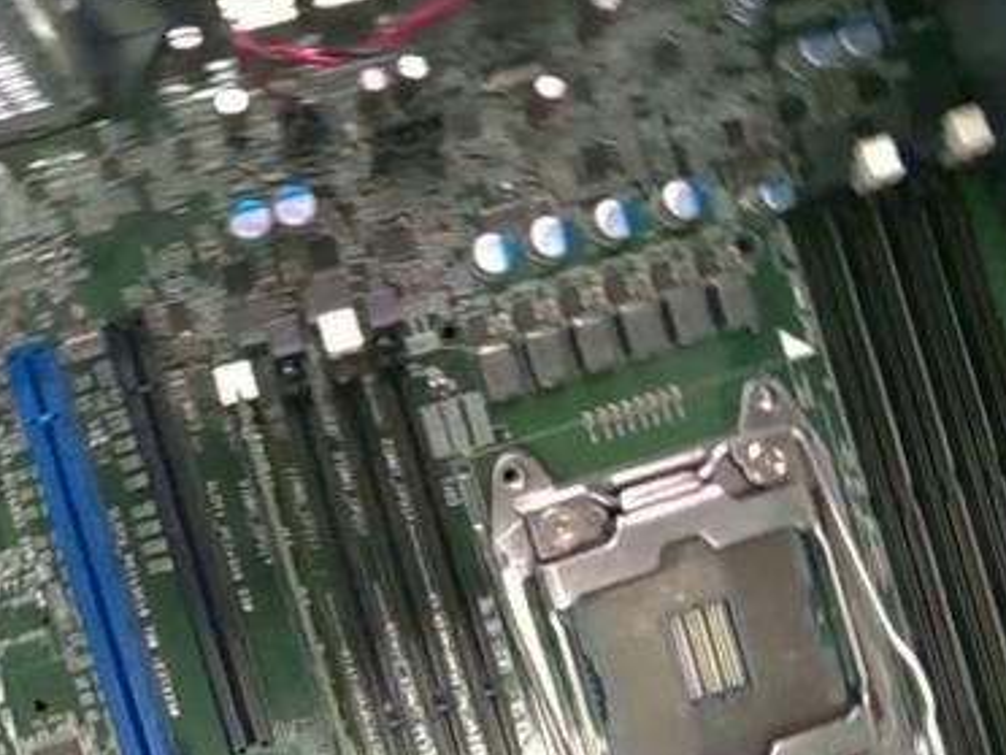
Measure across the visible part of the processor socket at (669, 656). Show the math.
True size ≈ 7.8 cm
Endpoints: (530, 698), (877, 596)
Apparent size = √((877 − 530)² + (698 − 596)²) = 362 px
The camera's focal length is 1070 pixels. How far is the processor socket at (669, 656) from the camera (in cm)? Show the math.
Distance from the camera = focal length × true size / apparent size = 1070 × 7.8 / 362 = 23.1 cm
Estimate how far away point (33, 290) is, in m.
0.219
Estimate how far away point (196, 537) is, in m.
0.212
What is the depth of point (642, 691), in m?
0.221
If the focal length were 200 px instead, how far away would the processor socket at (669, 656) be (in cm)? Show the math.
Distance from the camera = focal length × true size / apparent size = 200 × 7.8 / 362 = 4.3 cm
